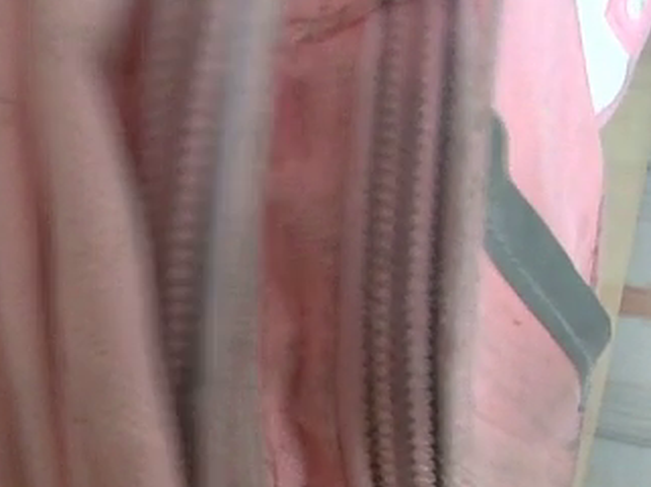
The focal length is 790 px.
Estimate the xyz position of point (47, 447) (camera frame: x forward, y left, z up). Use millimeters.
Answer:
(76, 28, -21)

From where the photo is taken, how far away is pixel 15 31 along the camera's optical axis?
0.259 ft

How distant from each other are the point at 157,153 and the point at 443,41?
0.033m

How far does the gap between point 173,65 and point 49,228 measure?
2.0 centimetres

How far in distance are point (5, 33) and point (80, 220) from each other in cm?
2.3

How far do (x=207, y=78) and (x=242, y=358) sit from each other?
2.7 cm

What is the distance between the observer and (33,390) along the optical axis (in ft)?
0.252

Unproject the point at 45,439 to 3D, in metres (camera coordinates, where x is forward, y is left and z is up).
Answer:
(0.076, 0.028, -0.020)

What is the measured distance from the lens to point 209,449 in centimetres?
7.2

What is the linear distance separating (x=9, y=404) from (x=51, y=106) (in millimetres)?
35

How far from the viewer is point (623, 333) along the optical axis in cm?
72.2

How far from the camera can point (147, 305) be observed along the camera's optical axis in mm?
72

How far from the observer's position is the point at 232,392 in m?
0.074

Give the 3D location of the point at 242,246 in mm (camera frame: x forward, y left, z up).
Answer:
(77, 8, 0)

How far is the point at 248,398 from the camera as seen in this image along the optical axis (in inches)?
2.99

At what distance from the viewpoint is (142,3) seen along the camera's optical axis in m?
0.079

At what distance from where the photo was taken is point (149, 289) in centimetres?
7.3
